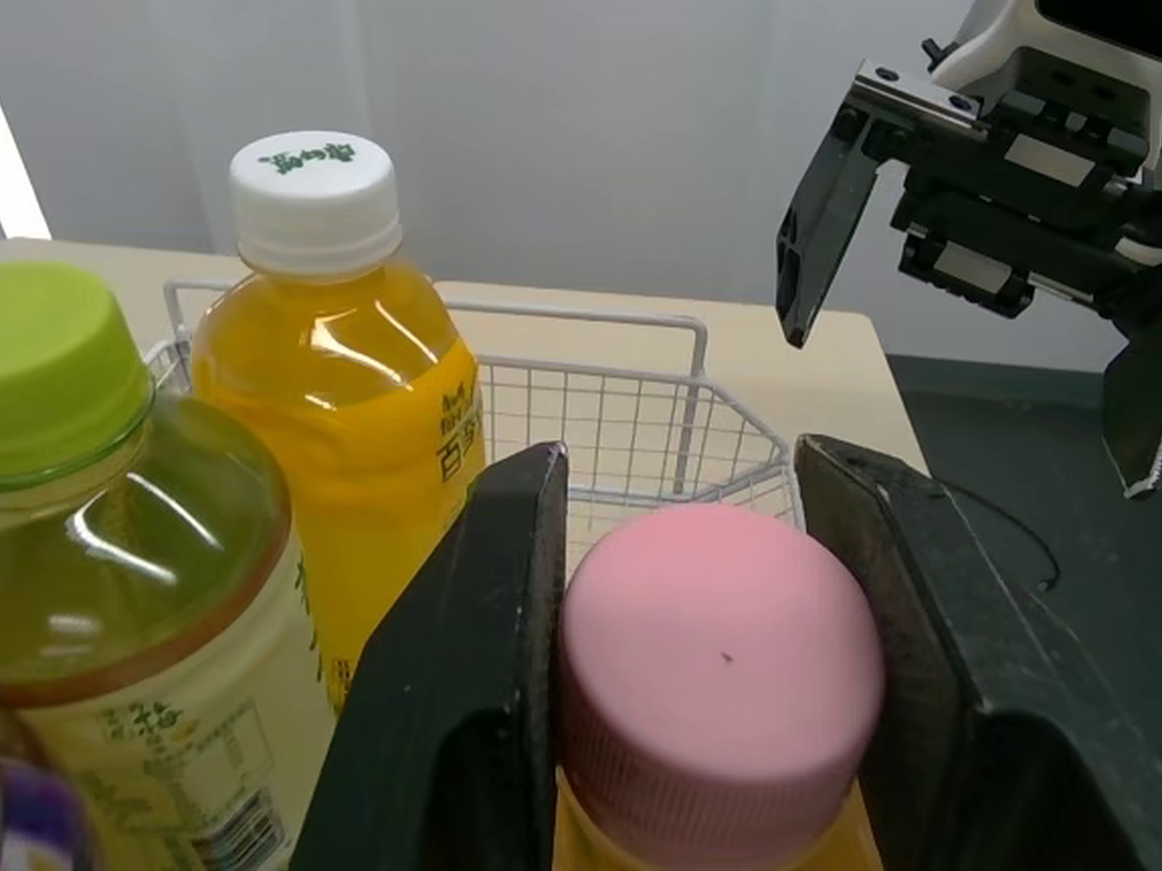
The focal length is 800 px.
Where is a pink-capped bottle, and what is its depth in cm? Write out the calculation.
Location: (722, 649)
Opposite edges: (560, 687), (882, 687)
Span in the image = 882 - 560 = 322 px
Real span ≈ 2.9 cm
Depth = focal length · real span / span in the image = 800 · 2.9 / 322 = 7.2 cm
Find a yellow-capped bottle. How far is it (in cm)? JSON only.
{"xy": [336, 354], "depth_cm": 16.3}
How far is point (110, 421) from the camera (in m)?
0.11
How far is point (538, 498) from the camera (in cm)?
8.1
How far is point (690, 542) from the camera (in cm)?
8.1
